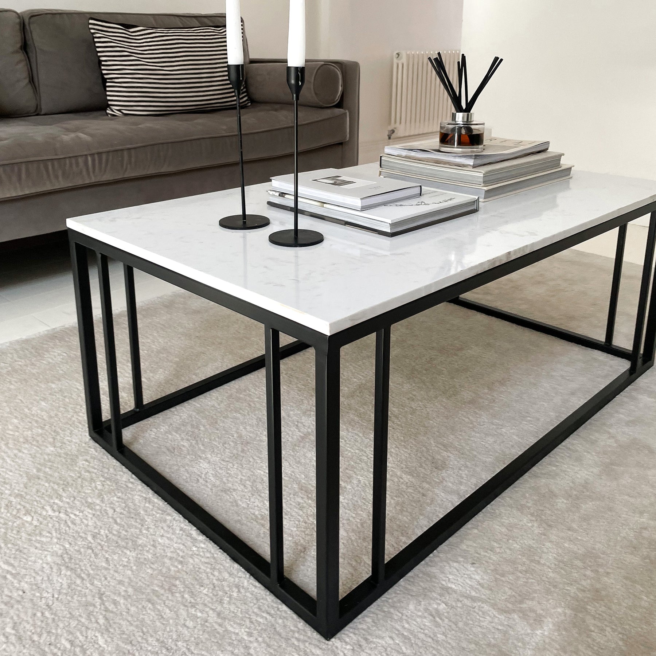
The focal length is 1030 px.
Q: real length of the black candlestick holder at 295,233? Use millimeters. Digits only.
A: 281
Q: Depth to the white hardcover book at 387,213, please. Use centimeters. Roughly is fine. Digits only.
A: 166
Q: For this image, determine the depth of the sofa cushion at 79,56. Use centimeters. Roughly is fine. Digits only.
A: 290
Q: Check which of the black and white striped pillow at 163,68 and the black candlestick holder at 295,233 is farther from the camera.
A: black and white striped pillow
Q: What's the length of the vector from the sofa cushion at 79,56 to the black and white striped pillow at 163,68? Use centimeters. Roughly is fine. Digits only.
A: 24
